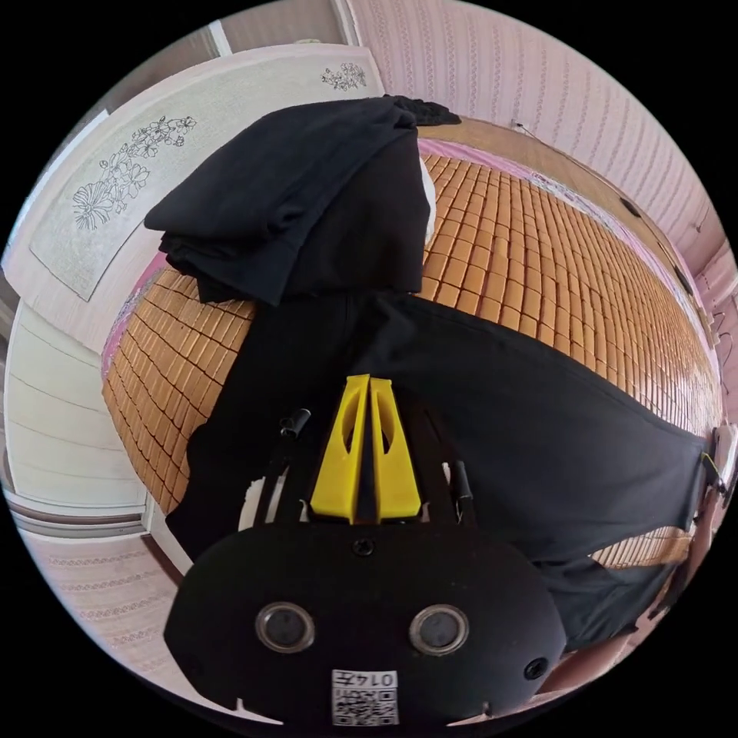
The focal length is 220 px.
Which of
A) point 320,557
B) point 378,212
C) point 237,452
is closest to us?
point 320,557

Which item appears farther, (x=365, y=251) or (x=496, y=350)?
(x=496, y=350)

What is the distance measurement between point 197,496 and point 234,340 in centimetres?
18.7

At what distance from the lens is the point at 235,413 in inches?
7.83

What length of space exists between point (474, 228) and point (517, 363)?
201 millimetres

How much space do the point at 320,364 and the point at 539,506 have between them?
0.249 m

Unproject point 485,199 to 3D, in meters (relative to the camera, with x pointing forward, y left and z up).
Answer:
(0.270, -0.200, 0.308)

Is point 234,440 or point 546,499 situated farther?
point 234,440

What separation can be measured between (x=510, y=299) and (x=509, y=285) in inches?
0.81

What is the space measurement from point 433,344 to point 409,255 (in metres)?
0.089

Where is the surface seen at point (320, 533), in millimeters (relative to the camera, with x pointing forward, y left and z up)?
(47, 13, -42)

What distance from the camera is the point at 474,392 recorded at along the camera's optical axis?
184 millimetres

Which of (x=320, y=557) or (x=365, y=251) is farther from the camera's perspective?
(x=365, y=251)

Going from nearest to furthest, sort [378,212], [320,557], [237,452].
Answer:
[320,557] < [378,212] < [237,452]

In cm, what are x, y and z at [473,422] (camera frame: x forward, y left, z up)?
(17.7, -9.1, -4.1)

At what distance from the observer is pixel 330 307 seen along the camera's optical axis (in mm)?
220

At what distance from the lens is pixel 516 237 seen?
0.764 feet

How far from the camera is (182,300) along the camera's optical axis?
264 mm

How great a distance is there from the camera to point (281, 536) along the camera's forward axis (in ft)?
0.151

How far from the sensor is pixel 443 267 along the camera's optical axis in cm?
22.2

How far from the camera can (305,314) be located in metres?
0.221

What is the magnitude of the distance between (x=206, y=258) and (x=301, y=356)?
0.129 metres

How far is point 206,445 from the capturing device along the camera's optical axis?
19.1 centimetres
